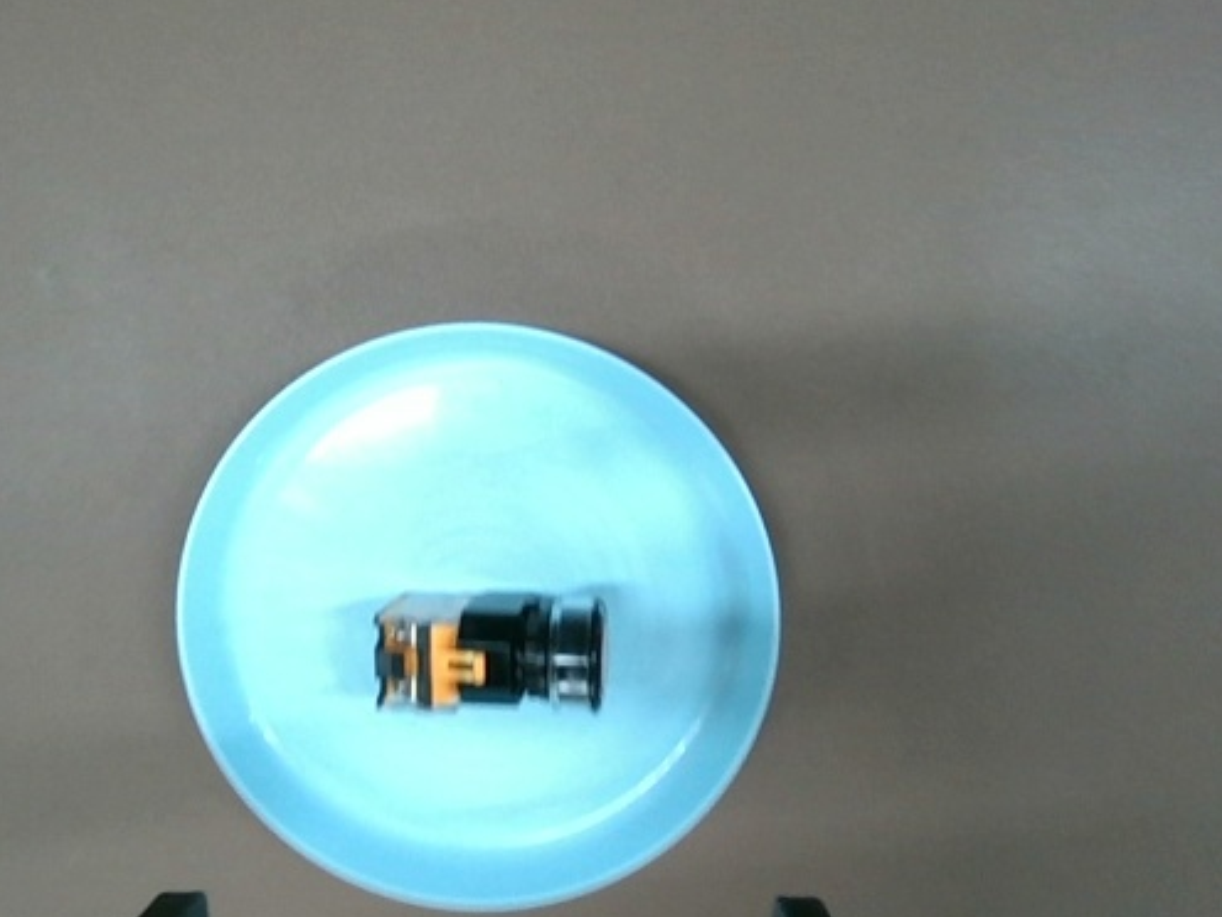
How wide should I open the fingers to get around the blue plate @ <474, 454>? 18.3 centimetres.
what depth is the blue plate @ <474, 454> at 29.3 centimetres.
